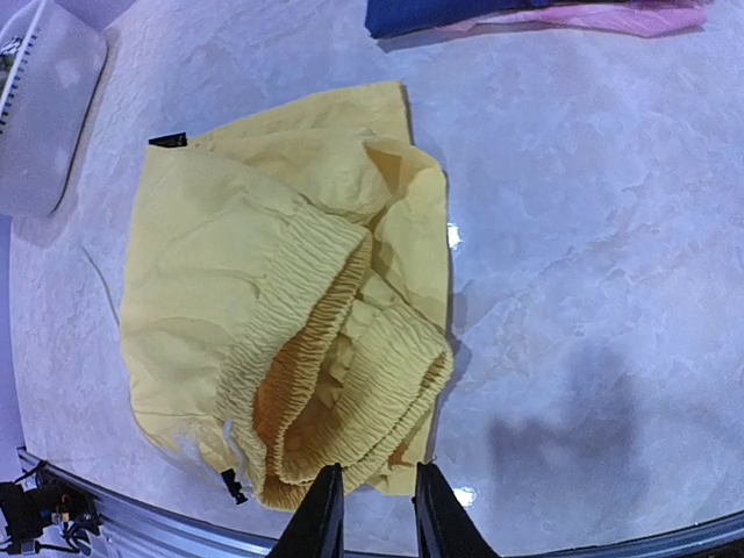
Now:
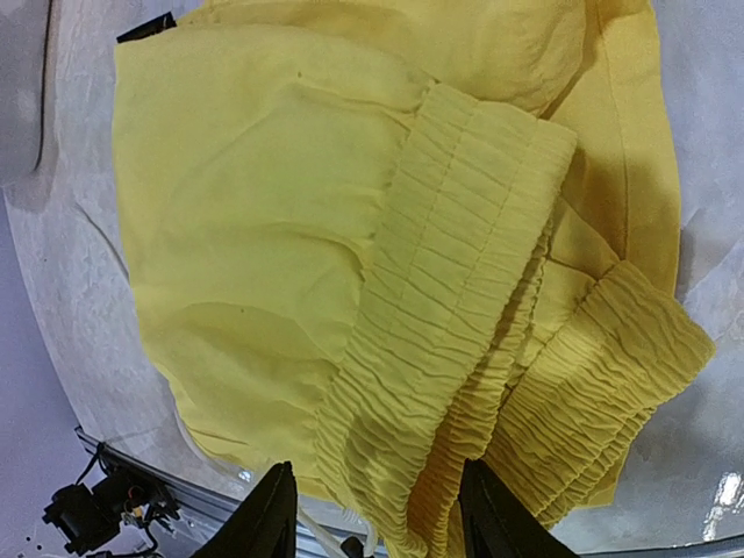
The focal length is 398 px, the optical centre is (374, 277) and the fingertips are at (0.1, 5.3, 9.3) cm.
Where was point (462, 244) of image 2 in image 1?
[302, 278]
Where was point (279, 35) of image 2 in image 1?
[240, 169]
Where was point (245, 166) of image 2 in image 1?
[210, 235]
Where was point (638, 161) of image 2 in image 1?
[423, 251]
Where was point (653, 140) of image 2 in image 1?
[434, 240]
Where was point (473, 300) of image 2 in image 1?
[302, 303]
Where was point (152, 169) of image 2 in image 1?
[157, 228]
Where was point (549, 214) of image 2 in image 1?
[343, 266]
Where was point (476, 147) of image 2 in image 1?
[315, 235]
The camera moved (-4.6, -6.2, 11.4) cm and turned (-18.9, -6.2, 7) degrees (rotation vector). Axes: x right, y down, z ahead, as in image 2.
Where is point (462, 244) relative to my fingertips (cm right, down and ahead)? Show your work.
Match in image 1: (302, 278)
Lens distortion: small
With the camera's turn undone = (302, 278) rotated by (18.9, 6.2, -7) degrees = (336, 150)
Parallax in x = 336 − 462 = -126 px
Pixels from centre = 336 − 374 = -38 px
Depth = (focal length × move right − pixels from centre × move ahead) ÷ parallax = (398 × (-4.6) − (-38) × 11.4) ÷ (-126) = (-1830.8 − (-433.2)) ÷ (-126) = -1397.6 ÷ (-126) = 11.1 cm
Right of the camera = (x − centre x) × depth ÷ focal length = (462 − 374) × 11.1 ÷ 398 = 2.5 cm
Down from the camera = (y − centre y) × depth ÷ focal length = (244 − 277) × 11.1 ÷ 398 = -0.9 cm
From the fingertips = (right, down, depth) − fingertips = (2.5, -0.9, 11.1) − (0.1, 5.3, 9.3) = (2.4, -6.2, 1.8) cm
Between the fingers? no
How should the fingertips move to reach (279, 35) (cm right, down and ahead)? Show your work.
Match in image 1: (240, 169)
Lens distortion: too large to triangulate
Depth by eye ≈ 12.3 cm
Right of the camera ≈ -3.4 cm
Down from the camera ≈ -8.8 cm
From the fingertips = (right, down, depth) − fingertips = (-3.4, -8.8, 12.3) − (0.1, 5.3, 9.3) = (-3.5, -14.1, 3.0) cm
Between the fingers? no
